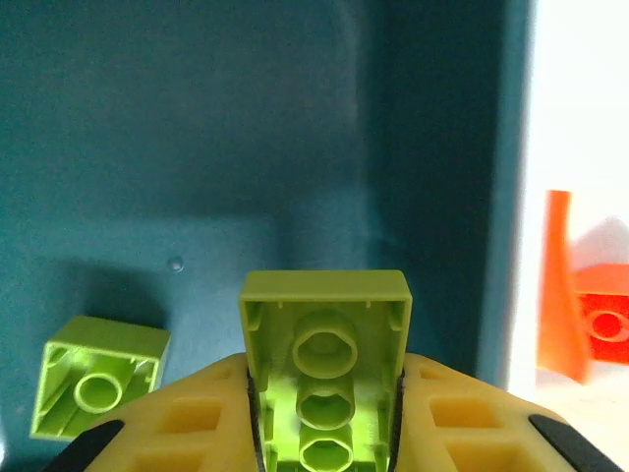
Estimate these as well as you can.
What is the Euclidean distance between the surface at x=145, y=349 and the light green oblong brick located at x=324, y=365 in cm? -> 6.8 centimetres
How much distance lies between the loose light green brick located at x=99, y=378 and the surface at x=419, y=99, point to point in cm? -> 12.8 centimetres
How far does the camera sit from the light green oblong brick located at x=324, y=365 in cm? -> 7.8 centimetres
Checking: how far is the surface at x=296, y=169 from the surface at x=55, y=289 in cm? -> 9.0 centimetres
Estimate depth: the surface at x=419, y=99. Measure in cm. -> 10.9 centimetres
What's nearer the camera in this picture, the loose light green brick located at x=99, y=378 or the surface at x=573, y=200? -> the loose light green brick located at x=99, y=378
